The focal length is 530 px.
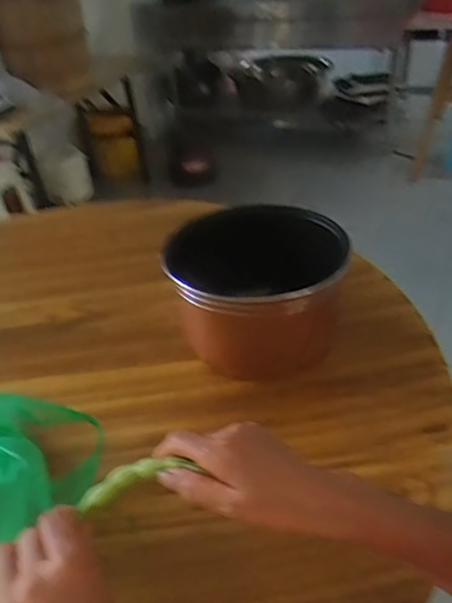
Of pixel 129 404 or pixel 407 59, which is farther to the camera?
pixel 407 59

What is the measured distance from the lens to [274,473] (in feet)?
1.102

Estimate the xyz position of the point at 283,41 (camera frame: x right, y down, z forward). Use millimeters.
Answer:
(264, -1182, 2493)

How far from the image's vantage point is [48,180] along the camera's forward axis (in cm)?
240.1

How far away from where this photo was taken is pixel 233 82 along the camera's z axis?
273.4cm

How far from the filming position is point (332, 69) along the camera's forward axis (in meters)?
2.270

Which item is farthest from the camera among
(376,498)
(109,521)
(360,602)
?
(109,521)

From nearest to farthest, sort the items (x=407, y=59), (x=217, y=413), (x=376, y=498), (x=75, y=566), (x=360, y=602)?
(x=75, y=566) → (x=376, y=498) → (x=360, y=602) → (x=217, y=413) → (x=407, y=59)

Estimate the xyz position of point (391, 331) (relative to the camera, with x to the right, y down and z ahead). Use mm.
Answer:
(217, 41, 686)

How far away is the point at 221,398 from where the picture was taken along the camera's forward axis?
2.068ft

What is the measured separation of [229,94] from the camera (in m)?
2.764

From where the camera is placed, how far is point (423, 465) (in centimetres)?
52.9

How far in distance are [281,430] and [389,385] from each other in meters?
0.141

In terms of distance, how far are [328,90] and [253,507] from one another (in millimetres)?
2371

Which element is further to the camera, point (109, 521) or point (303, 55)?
point (303, 55)

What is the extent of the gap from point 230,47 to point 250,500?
8.691ft

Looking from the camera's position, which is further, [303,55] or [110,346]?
[303,55]

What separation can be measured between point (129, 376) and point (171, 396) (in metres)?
0.072

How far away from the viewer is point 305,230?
2.278 ft

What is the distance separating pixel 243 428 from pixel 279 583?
0.623 ft

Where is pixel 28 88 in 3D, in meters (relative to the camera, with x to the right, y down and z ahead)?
(-0.763, -0.814, 2.090)

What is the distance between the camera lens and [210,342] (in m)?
0.657

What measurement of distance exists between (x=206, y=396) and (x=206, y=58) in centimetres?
248.6
